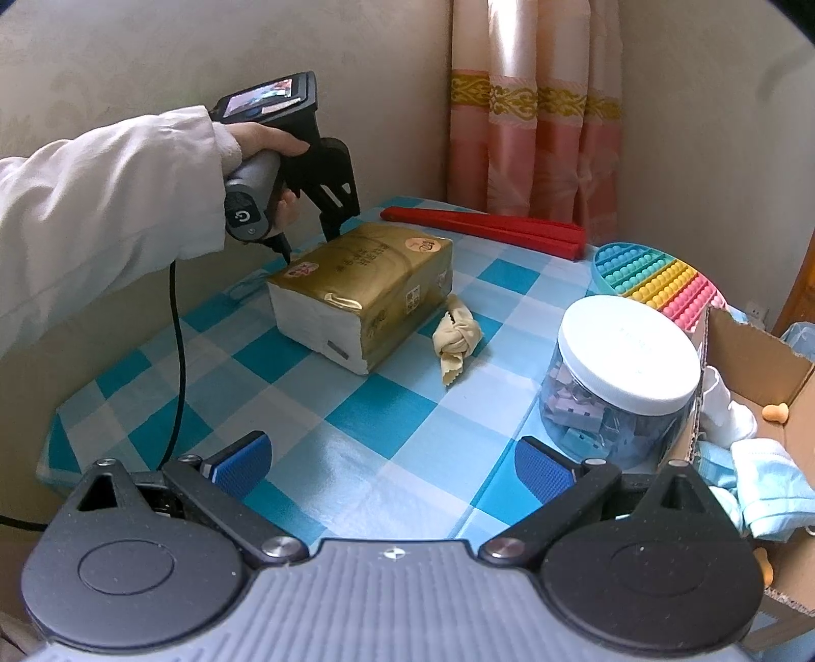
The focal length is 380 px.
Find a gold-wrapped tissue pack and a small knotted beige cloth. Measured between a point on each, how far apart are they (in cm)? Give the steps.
Gold-wrapped tissue pack: pixel (362, 291), depth ≈ 26.0 cm
Small knotted beige cloth: pixel (456, 336), depth ≈ 27.8 cm
Gap across the image ≈ 7.4 cm
Depth gap = 27.8 − 26.0 = 1.8 cm
Total distance = √(gap across the image² + depth gap²) = √(7.4² + 1.8²) = 7.6 cm
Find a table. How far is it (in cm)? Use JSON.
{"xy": [387, 433], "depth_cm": 24.3}
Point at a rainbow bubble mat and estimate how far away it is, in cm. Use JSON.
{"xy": [657, 280], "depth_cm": 36.8}
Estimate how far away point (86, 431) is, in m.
0.23
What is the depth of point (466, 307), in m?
0.33
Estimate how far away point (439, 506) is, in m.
0.20
